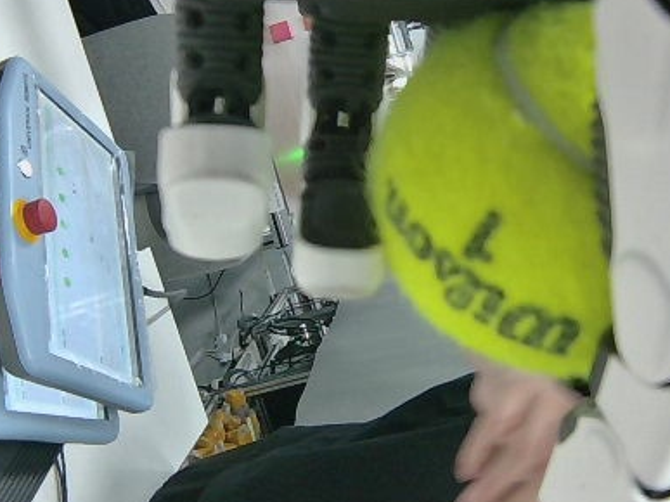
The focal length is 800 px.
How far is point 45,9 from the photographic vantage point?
3.373 ft

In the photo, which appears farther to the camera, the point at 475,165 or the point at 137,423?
the point at 137,423

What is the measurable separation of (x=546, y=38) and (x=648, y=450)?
0.06 m

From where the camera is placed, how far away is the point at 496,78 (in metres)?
0.10

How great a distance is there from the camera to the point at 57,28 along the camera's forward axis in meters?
1.05

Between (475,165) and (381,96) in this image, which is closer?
(475,165)

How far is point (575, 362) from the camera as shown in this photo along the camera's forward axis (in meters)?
0.11

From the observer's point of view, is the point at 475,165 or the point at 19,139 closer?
the point at 475,165

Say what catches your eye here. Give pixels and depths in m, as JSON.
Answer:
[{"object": "ball", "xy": [494, 206], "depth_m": 0.105}]

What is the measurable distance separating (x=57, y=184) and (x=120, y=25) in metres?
0.56

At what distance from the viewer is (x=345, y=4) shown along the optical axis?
0.11 m

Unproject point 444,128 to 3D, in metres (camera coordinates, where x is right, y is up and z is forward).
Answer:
(0.015, 0.017, 0.107)

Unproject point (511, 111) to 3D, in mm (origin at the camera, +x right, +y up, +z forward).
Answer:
(23, 18, 102)

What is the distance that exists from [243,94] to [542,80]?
6.2cm

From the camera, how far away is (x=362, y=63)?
5.87 inches

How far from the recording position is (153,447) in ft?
3.47

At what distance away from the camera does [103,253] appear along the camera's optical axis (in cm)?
77.6

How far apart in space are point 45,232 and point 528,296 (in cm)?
59.9
